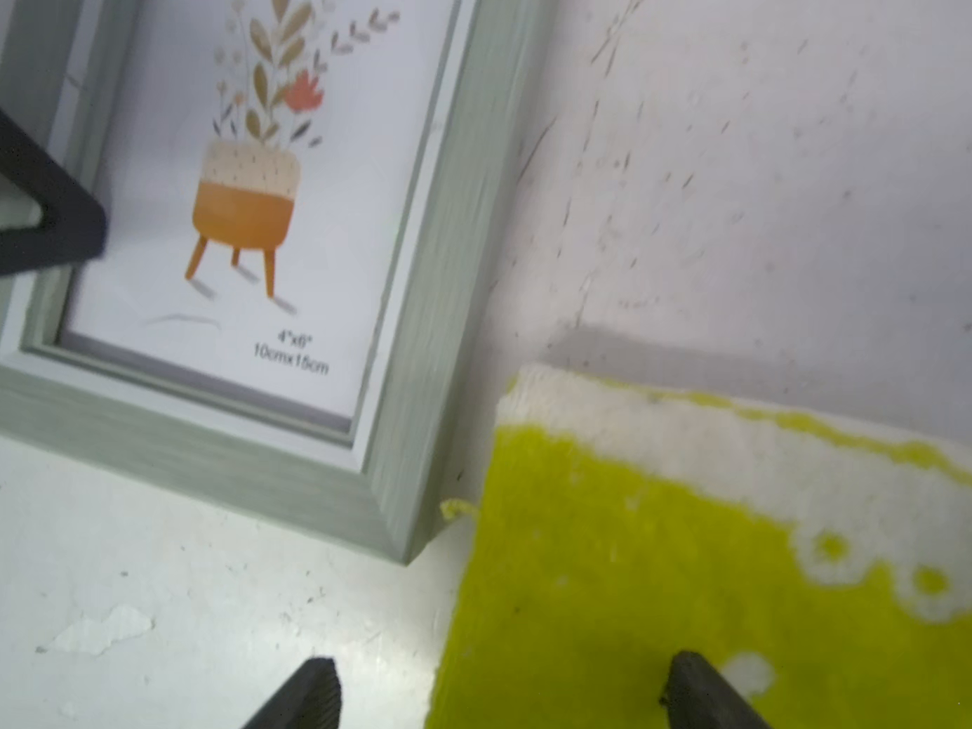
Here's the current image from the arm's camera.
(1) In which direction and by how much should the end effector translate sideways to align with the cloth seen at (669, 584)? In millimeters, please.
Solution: 35 mm to the right.
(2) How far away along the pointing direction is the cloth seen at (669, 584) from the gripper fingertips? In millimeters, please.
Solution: 11 mm.
